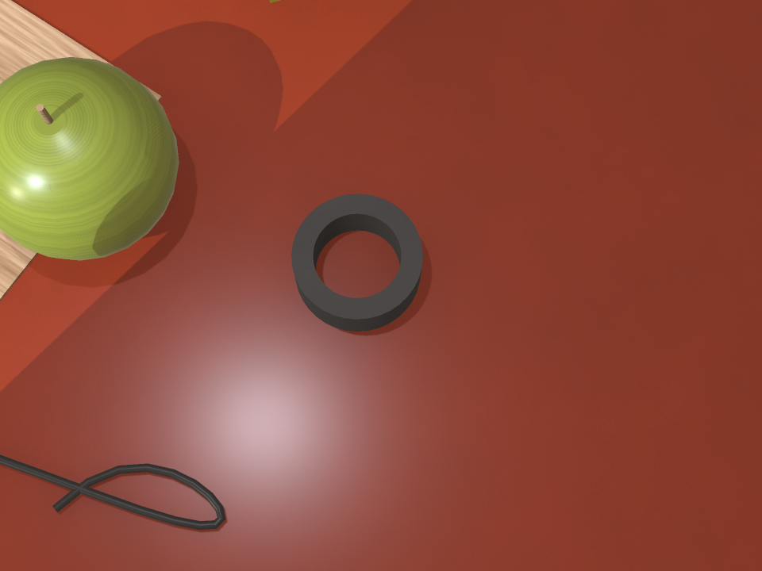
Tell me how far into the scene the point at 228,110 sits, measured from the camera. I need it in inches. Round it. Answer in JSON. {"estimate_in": 17}
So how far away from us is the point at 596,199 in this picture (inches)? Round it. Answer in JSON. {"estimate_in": 17}
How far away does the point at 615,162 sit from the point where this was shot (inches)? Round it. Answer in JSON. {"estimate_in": 17}
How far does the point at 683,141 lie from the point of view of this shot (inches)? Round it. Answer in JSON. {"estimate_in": 17}
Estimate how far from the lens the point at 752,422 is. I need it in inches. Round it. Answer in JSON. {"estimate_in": 16}
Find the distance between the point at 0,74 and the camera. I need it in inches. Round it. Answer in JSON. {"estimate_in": 17}
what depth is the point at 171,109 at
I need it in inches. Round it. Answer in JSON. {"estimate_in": 17}
